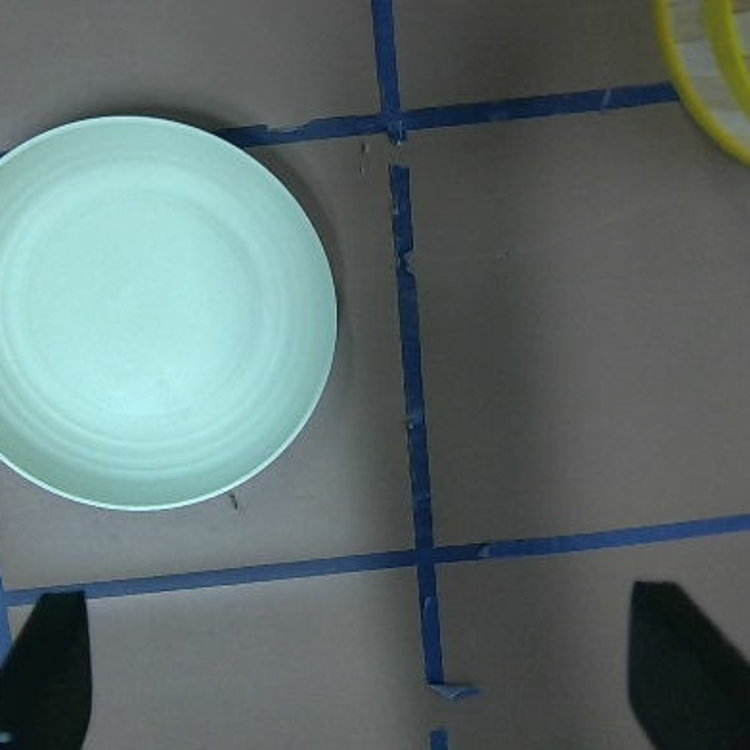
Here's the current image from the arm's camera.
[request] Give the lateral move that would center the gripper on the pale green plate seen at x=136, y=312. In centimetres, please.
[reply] Left: 9.1 cm.
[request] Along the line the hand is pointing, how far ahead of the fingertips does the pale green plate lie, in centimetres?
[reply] 29.9 cm.
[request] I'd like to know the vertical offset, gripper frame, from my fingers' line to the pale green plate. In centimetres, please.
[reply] Up: 1.4 cm.
